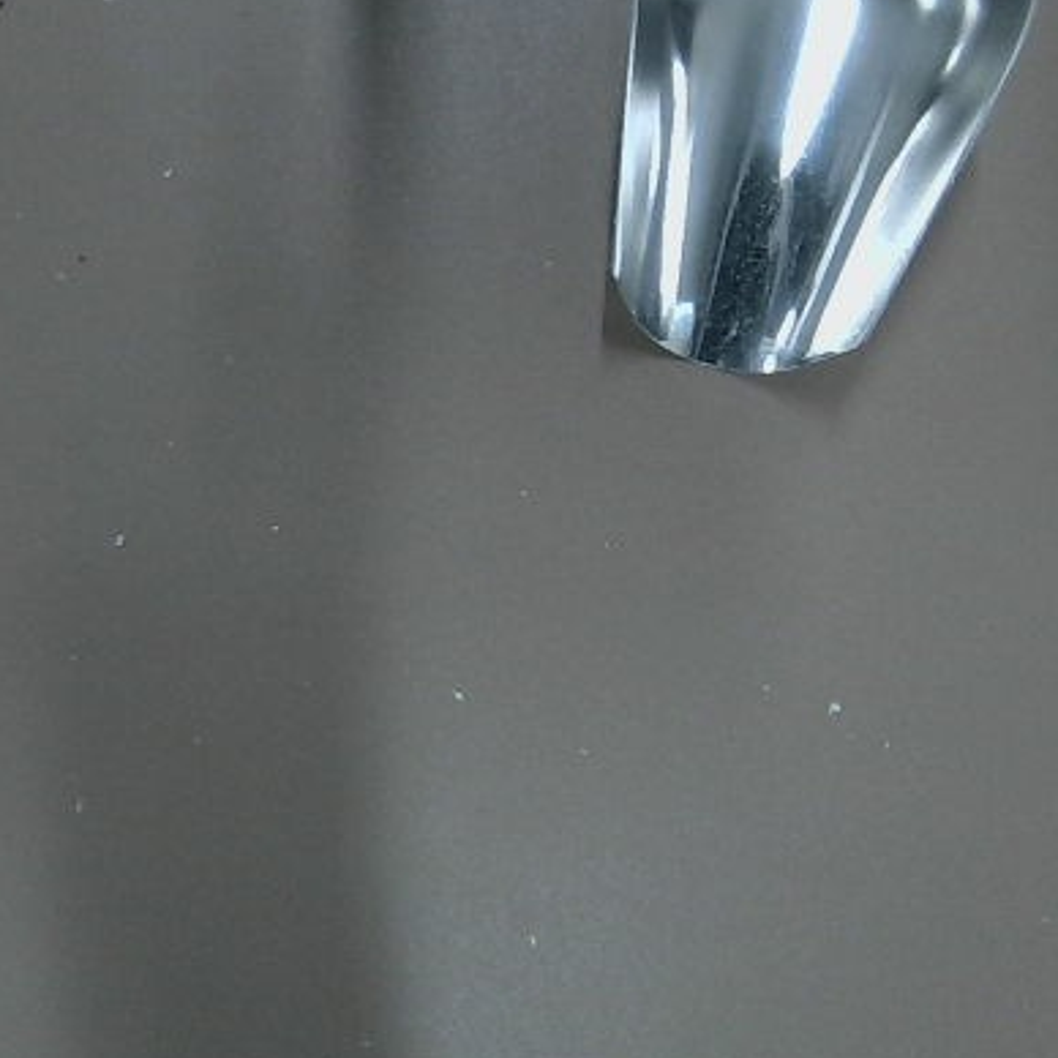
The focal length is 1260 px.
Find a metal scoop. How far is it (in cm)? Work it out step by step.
Pixel: (824, 80)
Endpoints: (628, 66), (992, 106)
Size in the image = √((992 - 628)² + (106 - 66)²) = 366 px
Actual size ≈ 9.3 cm
Distance = focal length × actual size / size in the image = 1260 × 9.3 / 366 = 32.0 cm
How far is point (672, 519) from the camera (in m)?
0.349
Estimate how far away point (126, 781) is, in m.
0.349
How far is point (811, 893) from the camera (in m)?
0.345
